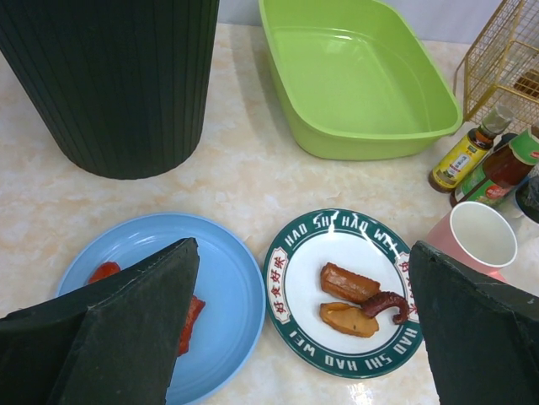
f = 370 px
**Viewed in portrait after a clockwise quarter-turn, does the pink cup lie toward the top or bottom?**
bottom

**Which side of the pink cup would you tap to send it toward the middle of the picture, right or left?**
right

